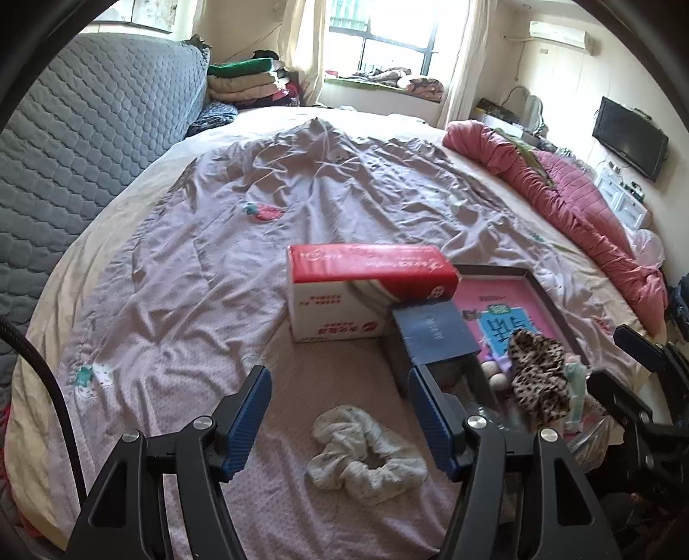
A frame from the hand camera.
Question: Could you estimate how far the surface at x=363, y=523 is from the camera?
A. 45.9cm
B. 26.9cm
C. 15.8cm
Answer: C.

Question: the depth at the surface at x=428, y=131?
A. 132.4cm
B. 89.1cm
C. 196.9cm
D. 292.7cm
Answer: A.

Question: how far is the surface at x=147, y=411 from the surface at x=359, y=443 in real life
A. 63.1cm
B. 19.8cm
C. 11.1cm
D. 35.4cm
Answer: B.

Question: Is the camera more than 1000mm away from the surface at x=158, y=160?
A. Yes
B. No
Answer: B.

